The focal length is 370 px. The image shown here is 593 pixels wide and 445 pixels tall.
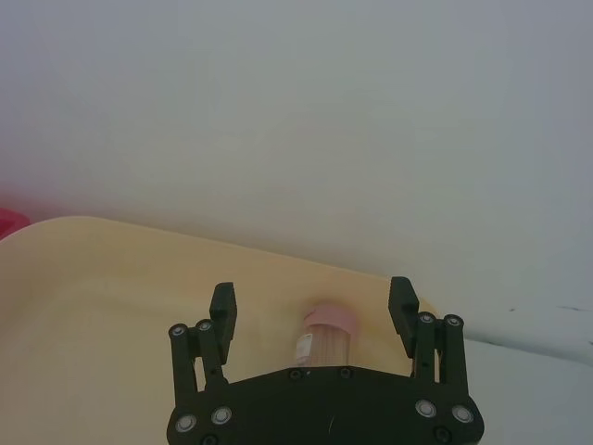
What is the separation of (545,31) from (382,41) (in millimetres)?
88

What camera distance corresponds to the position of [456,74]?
21.8 centimetres

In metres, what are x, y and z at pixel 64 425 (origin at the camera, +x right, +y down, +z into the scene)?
(-0.161, 0.139, 0.248)

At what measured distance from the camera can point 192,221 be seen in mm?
328

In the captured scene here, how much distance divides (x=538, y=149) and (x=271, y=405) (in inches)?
9.36

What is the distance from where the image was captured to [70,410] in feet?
0.836

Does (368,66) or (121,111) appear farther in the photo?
(121,111)

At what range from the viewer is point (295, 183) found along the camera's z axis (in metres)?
0.285

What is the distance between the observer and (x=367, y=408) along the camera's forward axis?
0.102 m

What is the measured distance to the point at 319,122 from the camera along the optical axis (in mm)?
252

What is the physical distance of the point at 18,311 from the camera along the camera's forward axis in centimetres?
29.1

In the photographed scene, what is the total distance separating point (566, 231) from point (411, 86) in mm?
167

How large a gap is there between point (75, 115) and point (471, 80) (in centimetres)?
28.9

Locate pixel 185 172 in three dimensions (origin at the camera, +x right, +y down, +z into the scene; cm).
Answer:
(-9.2, -4.0, 29.8)

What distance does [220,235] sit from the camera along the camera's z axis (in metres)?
0.332

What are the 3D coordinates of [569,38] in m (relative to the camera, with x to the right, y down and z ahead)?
(0.150, -0.101, 0.199)

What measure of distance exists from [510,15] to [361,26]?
80 millimetres

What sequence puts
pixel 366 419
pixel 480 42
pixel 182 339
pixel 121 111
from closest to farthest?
pixel 366 419 → pixel 182 339 → pixel 480 42 → pixel 121 111

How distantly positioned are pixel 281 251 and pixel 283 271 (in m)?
0.041

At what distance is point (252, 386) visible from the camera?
11.1cm

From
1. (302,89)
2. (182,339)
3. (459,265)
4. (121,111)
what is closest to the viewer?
(182,339)

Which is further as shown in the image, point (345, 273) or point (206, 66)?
point (345, 273)

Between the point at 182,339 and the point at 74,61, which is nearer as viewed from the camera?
the point at 182,339
